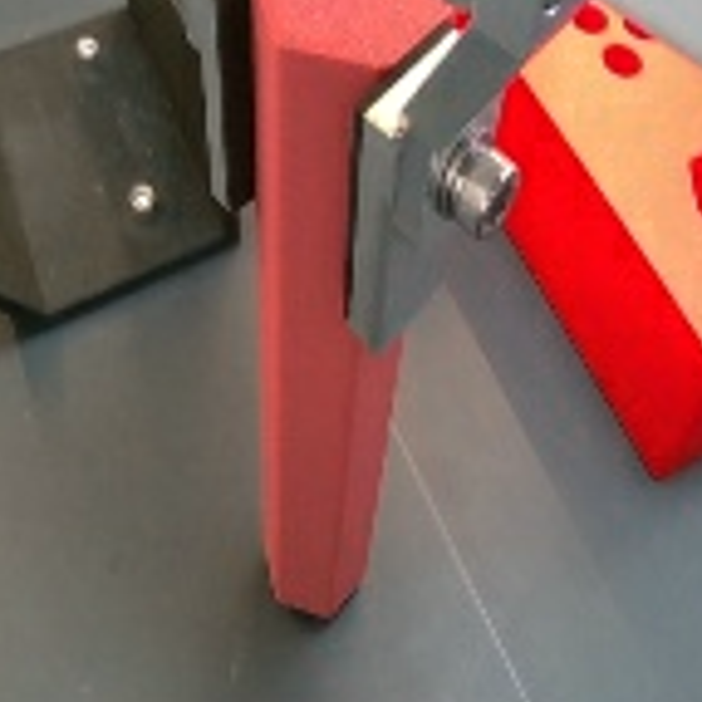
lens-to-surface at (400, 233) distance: 13.4 cm
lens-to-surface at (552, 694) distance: 23.2 cm
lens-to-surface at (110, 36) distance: 33.8 cm
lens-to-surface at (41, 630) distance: 22.5 cm
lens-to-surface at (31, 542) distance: 23.7 cm
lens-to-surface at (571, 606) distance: 24.5 cm
